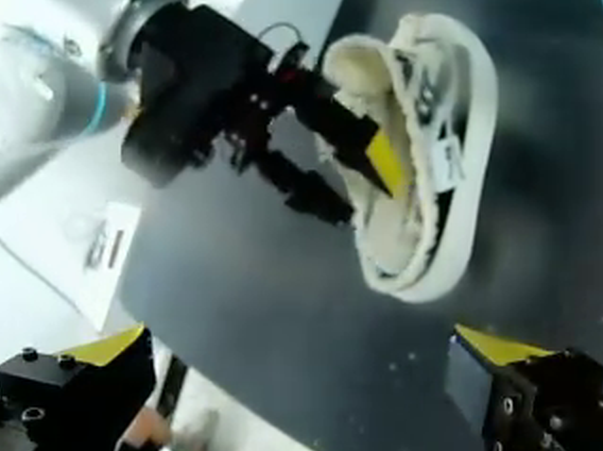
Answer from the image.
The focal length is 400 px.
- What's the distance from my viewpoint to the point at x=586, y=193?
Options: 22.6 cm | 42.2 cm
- 22.6 cm
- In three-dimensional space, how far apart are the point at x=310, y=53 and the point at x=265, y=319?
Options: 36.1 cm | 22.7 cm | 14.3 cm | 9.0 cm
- 36.1 cm
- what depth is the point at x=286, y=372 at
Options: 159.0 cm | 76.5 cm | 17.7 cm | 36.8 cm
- 36.8 cm
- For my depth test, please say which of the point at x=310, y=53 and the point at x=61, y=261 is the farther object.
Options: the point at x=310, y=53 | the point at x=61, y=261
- the point at x=61, y=261
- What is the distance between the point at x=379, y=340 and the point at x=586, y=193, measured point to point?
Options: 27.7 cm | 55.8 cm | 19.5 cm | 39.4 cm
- 19.5 cm
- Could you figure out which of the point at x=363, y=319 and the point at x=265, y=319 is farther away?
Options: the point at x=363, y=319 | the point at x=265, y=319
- the point at x=265, y=319
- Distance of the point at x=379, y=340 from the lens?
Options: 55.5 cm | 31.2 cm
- 31.2 cm
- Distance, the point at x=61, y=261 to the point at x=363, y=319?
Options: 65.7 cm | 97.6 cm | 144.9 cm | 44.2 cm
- 144.9 cm
